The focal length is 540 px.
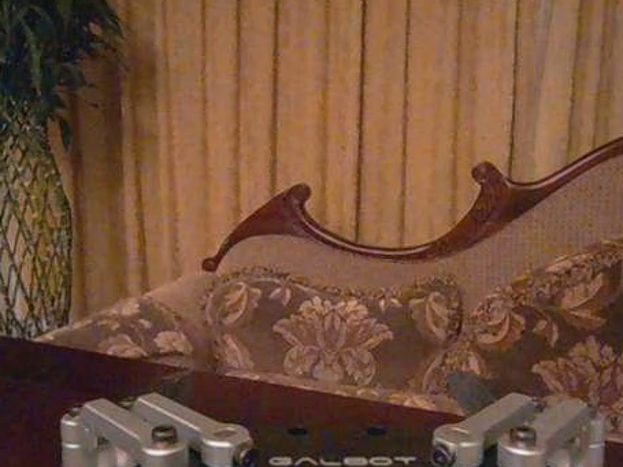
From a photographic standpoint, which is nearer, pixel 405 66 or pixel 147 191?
pixel 405 66

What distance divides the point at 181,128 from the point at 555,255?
65.37 inches

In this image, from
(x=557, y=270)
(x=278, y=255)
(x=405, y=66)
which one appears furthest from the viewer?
(x=405, y=66)

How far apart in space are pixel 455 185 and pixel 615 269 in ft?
3.01

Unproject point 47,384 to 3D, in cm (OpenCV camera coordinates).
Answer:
(-25.0, 14.3, 49.3)

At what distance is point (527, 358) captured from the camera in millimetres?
1226

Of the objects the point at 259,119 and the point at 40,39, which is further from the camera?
the point at 259,119

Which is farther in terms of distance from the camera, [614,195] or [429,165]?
[429,165]

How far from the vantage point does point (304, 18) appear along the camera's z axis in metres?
2.14

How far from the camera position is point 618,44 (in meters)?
1.82

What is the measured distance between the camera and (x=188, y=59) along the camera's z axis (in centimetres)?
232.7

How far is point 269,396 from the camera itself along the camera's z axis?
0.47 meters

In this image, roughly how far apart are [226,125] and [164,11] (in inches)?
22.02

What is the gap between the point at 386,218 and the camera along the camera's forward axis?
2.17 metres

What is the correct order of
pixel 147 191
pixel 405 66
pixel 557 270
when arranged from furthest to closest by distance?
pixel 147 191, pixel 405 66, pixel 557 270

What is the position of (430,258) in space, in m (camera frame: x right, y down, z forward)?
(0.351, 0.073, 1.591)

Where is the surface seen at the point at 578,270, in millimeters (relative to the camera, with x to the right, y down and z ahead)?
(617, 86, 1245)

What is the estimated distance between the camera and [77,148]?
254.0 cm

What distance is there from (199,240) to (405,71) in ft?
3.81

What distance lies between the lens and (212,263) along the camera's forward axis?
5.932ft

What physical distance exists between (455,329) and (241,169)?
1.29 metres

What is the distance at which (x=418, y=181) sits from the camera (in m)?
2.12

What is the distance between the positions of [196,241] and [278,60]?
0.88 metres
